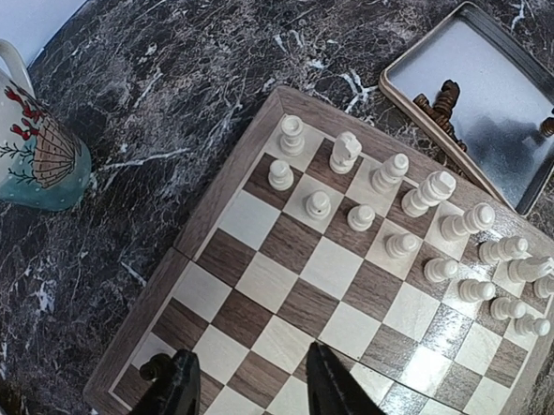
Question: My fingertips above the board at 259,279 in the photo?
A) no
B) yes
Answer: A)

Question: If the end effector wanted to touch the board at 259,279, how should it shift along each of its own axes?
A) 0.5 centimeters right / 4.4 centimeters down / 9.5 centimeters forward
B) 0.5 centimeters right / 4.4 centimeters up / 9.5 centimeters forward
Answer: A)

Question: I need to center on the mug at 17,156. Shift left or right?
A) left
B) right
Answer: A)

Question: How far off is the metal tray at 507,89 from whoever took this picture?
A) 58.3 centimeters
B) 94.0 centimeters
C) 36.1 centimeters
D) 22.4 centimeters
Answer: D)

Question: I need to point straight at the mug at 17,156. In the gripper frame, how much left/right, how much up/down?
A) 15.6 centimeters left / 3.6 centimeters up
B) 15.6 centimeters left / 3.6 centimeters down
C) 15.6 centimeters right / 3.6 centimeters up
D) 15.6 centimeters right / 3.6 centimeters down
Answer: A)

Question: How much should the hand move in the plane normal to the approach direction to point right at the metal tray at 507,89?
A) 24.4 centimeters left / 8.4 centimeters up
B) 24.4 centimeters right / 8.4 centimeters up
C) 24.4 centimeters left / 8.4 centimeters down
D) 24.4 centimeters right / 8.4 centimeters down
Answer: B)

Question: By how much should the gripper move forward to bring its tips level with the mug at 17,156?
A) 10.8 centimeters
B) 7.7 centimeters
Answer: A)

